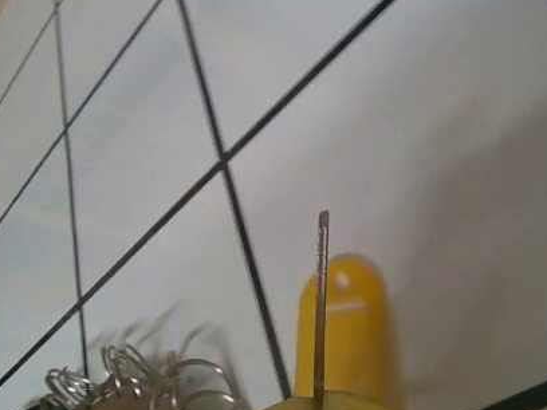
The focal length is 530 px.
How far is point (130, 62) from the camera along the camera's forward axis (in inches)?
9.51

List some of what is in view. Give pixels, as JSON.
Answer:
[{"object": "thin metal blade", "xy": [322, 304]}]

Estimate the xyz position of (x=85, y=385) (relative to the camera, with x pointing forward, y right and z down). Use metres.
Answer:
(0.196, -0.069, 0.067)

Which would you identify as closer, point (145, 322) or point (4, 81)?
point (145, 322)

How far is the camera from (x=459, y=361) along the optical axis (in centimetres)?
10.1

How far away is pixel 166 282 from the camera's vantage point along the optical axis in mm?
182

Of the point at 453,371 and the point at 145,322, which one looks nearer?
the point at 453,371

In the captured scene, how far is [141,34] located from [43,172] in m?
0.099

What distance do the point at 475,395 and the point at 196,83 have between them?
0.144 m

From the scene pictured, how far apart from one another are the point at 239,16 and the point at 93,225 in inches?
4.29

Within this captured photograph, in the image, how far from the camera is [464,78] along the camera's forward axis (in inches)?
4.55

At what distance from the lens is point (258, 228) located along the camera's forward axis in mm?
154

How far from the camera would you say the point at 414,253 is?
4.51 inches

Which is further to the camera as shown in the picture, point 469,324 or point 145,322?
point 145,322

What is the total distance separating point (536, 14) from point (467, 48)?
16mm

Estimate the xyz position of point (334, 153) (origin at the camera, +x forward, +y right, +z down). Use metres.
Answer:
(0.139, 0.016, -0.013)

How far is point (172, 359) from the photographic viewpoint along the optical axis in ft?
0.551

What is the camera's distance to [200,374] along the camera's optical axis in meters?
0.158
